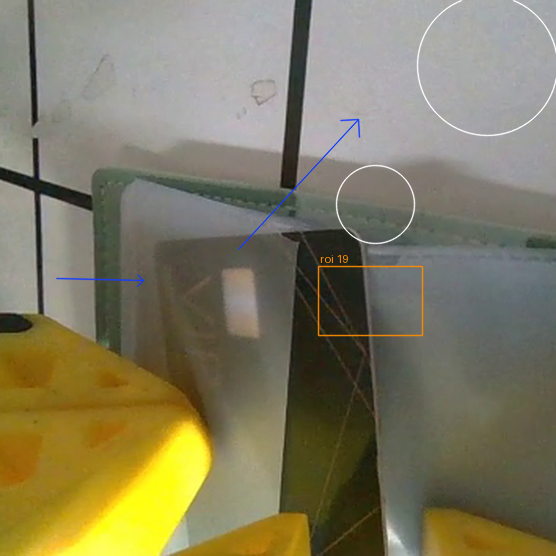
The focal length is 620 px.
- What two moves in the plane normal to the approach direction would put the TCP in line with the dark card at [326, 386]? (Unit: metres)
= 0.006 to the left and 0.020 up
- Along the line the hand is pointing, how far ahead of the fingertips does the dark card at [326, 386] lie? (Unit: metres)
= 0.012
